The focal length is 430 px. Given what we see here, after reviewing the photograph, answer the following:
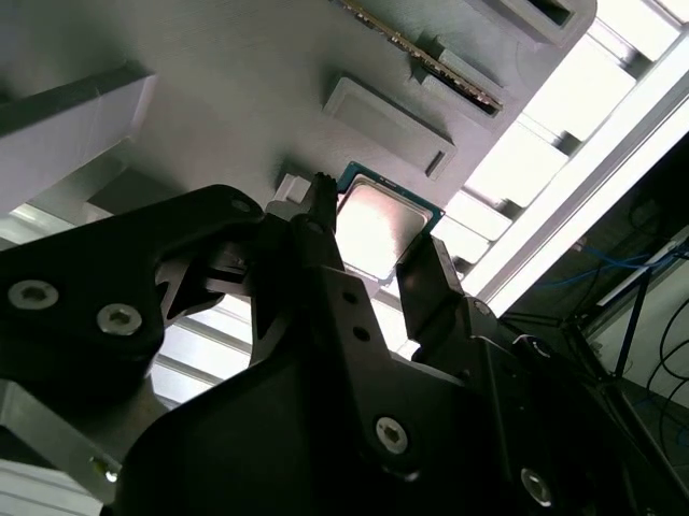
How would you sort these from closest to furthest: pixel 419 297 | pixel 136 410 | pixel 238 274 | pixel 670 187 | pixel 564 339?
pixel 136 410, pixel 238 274, pixel 419 297, pixel 670 187, pixel 564 339

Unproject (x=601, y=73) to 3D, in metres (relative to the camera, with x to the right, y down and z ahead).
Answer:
(0.111, -0.078, 0.182)

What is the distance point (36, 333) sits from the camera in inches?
2.46

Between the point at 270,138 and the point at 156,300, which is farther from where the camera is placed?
the point at 270,138

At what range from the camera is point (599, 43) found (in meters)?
0.17

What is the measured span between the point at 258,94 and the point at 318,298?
126 mm

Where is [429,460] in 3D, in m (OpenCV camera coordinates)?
(0.014, 0.033, 0.068)

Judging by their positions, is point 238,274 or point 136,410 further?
point 238,274

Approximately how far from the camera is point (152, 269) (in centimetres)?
8.3

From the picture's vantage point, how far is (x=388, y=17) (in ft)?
0.54

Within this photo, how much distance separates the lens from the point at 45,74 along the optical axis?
0.18 m

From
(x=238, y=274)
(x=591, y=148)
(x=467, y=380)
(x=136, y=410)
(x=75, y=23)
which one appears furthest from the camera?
(x=591, y=148)

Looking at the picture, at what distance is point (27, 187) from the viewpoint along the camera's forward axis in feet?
0.42

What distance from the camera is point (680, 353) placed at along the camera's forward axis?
1238mm

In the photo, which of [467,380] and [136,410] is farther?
[467,380]

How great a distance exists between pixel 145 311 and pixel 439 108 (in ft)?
0.50

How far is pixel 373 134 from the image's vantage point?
7.18 inches

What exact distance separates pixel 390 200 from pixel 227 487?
11.2 cm

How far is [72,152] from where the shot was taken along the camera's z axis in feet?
0.48

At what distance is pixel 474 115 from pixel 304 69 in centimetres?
7.2

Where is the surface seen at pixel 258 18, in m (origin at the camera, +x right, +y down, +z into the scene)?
(-0.033, -0.094, 0.168)

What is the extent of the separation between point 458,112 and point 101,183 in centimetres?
17.2

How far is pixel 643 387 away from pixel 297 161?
1.55 metres
